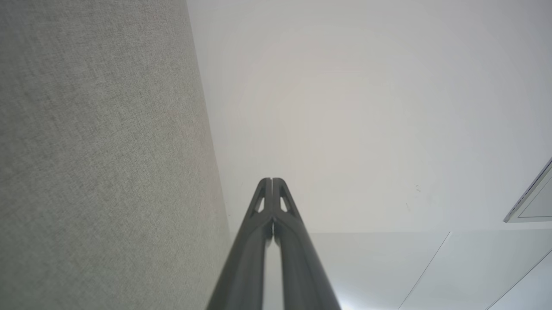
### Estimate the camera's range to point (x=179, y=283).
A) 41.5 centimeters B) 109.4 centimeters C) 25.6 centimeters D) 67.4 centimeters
C

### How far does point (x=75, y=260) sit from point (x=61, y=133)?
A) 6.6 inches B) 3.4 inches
B

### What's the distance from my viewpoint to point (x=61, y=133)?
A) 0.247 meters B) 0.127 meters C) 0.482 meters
B

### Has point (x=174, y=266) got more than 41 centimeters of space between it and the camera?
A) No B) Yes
A

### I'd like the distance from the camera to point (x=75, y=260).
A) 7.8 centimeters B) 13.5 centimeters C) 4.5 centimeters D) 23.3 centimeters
B

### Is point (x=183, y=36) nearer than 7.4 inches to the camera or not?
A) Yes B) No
B

